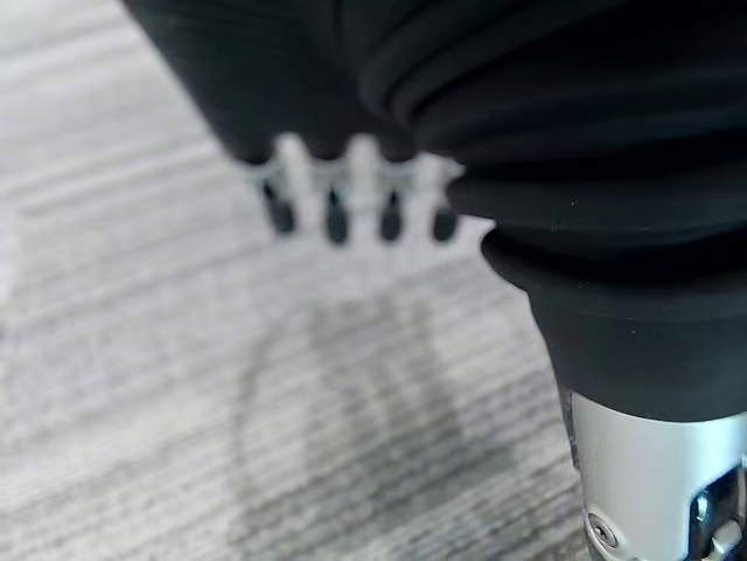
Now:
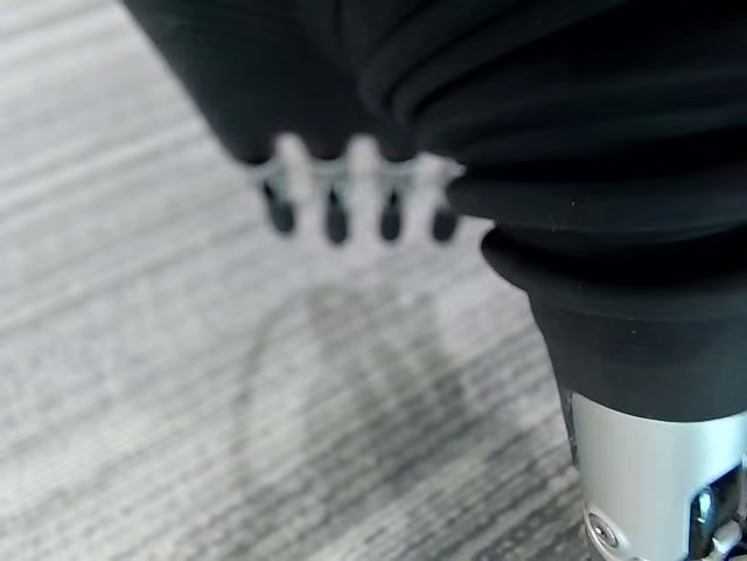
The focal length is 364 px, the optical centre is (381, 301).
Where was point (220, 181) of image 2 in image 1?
hidden
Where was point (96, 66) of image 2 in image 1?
hidden
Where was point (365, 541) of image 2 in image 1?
out of view
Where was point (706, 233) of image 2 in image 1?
on the gripper
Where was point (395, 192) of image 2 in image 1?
on the gripper
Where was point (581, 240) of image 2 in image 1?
on the gripper
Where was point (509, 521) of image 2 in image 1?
out of view
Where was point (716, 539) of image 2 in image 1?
on the gripper
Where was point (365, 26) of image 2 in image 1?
on the gripper
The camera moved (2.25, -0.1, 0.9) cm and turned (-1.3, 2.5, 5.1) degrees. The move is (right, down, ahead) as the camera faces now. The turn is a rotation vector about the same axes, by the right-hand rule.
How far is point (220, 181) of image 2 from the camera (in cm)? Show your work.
Same point in image 1: hidden, so can't triangulate
Depth ≈ 27.0 cm
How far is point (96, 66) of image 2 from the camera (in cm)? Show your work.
Same point in image 1: hidden, so can't triangulate
Depth ≈ 34.5 cm
